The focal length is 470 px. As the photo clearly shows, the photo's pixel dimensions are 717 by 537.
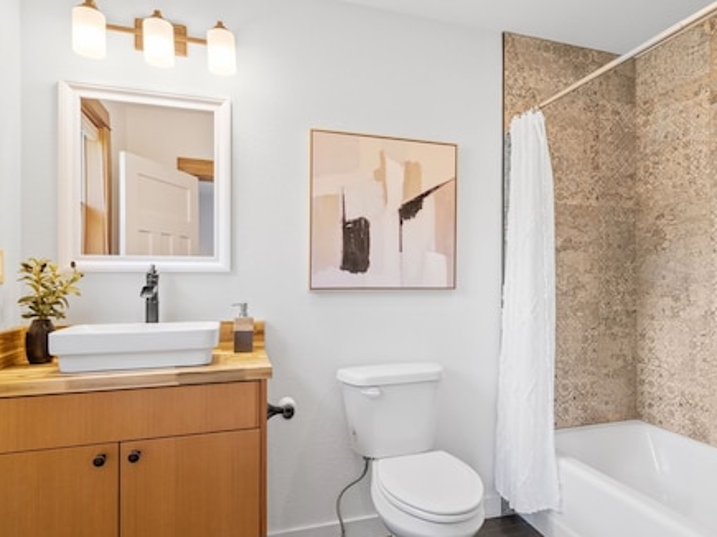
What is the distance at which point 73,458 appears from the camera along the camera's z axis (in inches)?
55.8

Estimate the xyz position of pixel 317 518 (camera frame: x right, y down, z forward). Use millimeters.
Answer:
(-172, 1109, 2073)

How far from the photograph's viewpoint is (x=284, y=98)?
2088 mm

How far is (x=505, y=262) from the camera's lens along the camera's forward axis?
2.23 metres

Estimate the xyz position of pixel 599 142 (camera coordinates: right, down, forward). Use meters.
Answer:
(1.32, -0.69, 2.45)

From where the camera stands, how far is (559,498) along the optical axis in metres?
1.96

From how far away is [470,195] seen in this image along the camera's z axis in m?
2.28

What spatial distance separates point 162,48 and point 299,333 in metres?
1.22

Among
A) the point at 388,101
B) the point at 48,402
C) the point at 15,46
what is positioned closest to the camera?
the point at 48,402

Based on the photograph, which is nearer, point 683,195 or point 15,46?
point 15,46

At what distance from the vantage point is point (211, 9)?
204 cm

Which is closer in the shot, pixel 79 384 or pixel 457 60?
pixel 79 384

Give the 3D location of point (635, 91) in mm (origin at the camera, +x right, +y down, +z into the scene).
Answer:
(1569, -999, 2518)

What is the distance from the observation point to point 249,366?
1544 millimetres

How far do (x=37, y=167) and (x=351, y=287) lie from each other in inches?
49.1

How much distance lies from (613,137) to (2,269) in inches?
110

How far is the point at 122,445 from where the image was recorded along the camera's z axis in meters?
1.44

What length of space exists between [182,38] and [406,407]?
1.73 meters

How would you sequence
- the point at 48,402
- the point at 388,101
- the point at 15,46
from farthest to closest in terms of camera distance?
the point at 388,101
the point at 15,46
the point at 48,402

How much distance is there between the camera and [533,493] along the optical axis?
1.99m

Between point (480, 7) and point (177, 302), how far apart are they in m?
1.83

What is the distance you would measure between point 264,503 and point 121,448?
459 mm

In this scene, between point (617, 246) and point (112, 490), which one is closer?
point (112, 490)
